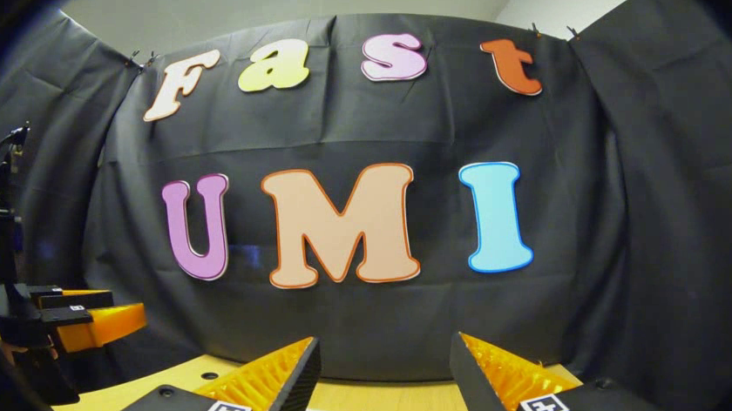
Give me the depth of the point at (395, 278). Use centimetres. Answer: The camera is 61.4 centimetres from the point at (395, 278).
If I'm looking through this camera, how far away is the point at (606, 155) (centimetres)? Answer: It's about 59.1 centimetres away.
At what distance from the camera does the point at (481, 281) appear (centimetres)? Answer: 58.5 centimetres or so.
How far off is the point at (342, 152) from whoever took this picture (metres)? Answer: Roughly 0.655 metres.
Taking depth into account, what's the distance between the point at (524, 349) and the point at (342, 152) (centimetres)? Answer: Roughly 72.7 centimetres in a straight line.
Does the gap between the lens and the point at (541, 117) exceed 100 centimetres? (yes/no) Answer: No
